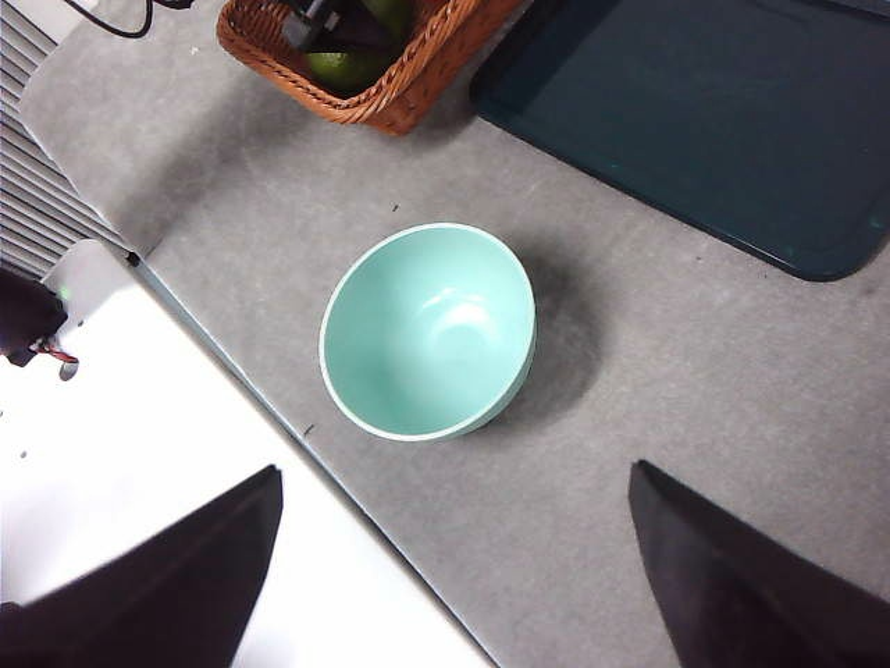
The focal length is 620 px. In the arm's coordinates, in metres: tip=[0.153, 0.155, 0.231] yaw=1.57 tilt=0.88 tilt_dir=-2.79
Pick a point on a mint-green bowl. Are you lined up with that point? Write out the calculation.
Mint-green bowl: at (429, 331)
Where the gripper would land if lowered straight down: (624, 570)
Gap right in the picture ≈ -0.100 m
Gap up in the picture ≈ 0.136 m
Picture right, in the arm's axes = (cos(yaw), sin(yaw)) = (cos(1.57), sin(1.57)) = (0.001, 1.000)
Picture up, in the arm's axes = (-sin(yaw), cos(yaw)) = (-1.000, 0.001)
Move = gap right × picture right + gap up × picture up = -0.100 × (0.001, 1.000) + 0.136 × (-1.000, 0.001) = (-0.136, -0.100) m
Goal = tip + move = (0.153, 0.155) + (-0.136, -0.100) = (0.017, 0.055) m
Length of the move = √((-0.136)² + (-0.100)²) = 0.169 m
Lined up (within 0.02 m)? 0.169 ≥ 0.02, so no
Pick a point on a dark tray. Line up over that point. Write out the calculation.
Dark tray: at (723, 113)
Where the gripper would land if lowered straight down: (624, 570)
Gap right in the picture ≈ 0.083 m
Gap up in the picture ≈ 0.244 m
Picture right, in the arm's axes = (cos(yaw), sin(yaw)) = (cos(1.57), sin(1.57)) = (0.001, 1.000)
Picture up, in the arm's axes = (-sin(yaw), cos(yaw)) = (-1.000, 0.001)
Move = gap right × picture right + gap up × picture up = 0.083 × (0.001, 1.000) + 0.244 × (-1.000, 0.001) = (-0.244, 0.083) m
Goal = tip + move = (0.153, 0.155) + (-0.244, 0.083) = (-0.091, 0.238) m
Length of the move = √((-0.244)² + 0.083²) = 0.258 m
Lined up before moving (within 0.02 m)? 0.258 ≥ 0.02, so no
